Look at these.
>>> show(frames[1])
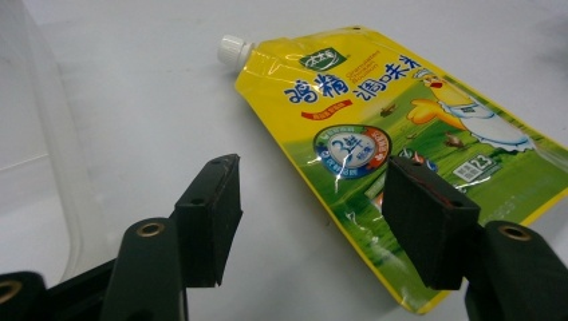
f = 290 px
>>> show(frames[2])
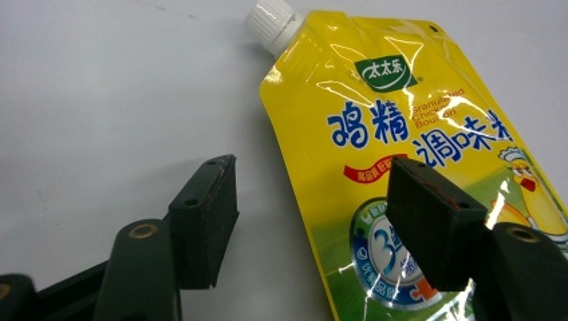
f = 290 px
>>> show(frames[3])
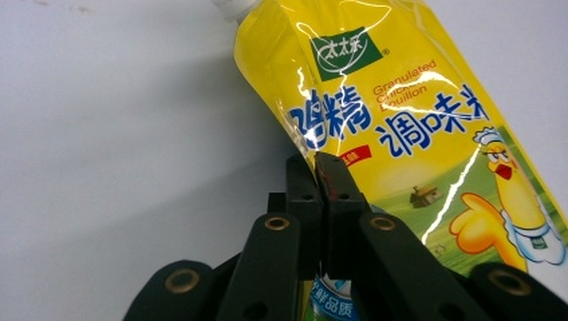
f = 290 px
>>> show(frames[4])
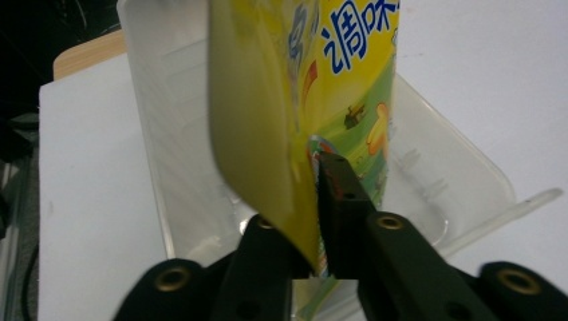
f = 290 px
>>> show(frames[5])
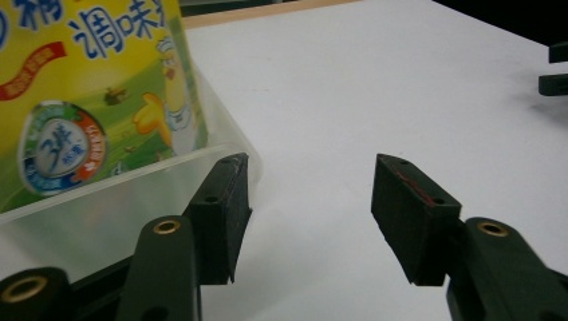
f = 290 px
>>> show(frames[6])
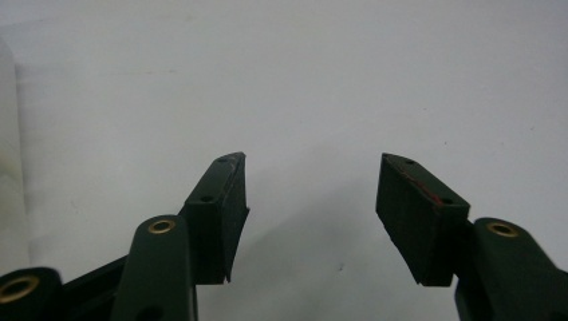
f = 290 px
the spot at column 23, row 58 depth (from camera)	7.5 in
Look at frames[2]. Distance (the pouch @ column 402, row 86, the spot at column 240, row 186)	3.8 in
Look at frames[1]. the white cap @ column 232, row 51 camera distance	7.9 in
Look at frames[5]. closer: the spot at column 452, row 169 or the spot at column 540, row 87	the spot at column 452, row 169
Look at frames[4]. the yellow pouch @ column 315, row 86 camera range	3.2 in
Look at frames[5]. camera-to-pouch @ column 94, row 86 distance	5.4 in
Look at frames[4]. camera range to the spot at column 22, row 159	44.5 in
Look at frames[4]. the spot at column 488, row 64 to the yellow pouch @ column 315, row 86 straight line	9.3 in
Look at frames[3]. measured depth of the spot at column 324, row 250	3.3 in
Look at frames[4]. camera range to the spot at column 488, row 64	9.6 in
